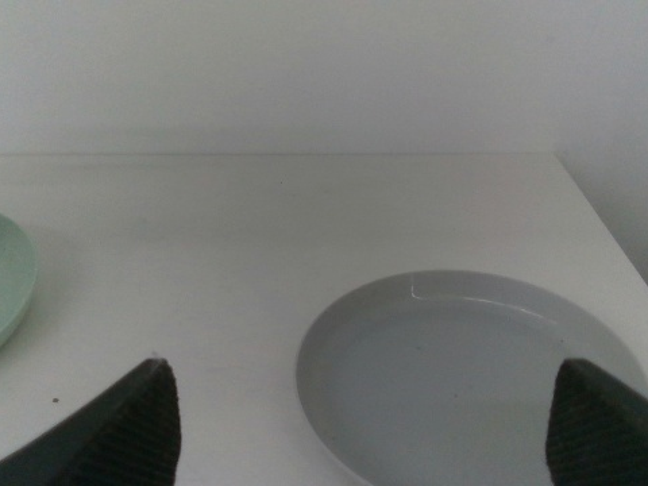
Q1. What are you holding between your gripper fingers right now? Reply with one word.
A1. Nothing

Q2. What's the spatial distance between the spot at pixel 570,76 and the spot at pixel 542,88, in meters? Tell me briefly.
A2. Roughly 0.027 meters in a straight line.

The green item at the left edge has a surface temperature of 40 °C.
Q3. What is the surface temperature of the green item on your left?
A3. 40 °C

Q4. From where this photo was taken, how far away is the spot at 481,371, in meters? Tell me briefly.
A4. 0.351 meters or so.

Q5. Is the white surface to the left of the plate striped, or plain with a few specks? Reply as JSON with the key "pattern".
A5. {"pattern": "plain with a few specks"}

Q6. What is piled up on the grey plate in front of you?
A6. Nothing, the plate is empty.

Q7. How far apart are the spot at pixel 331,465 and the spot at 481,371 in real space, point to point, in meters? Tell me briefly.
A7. Approximately 0.108 meters.

